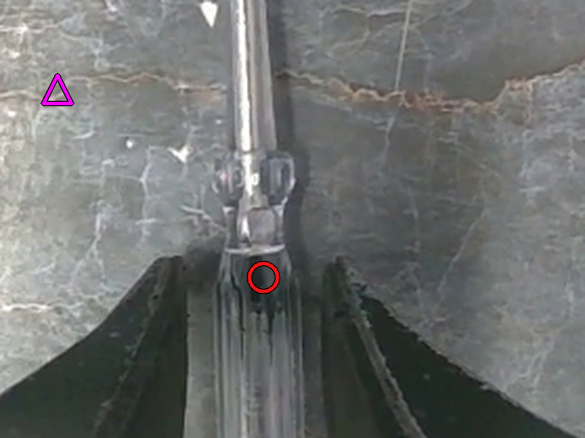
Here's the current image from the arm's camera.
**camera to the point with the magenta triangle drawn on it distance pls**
0.152 m.

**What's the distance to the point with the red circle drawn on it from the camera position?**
0.150 m.

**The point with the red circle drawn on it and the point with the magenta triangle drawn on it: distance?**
0.047 m.

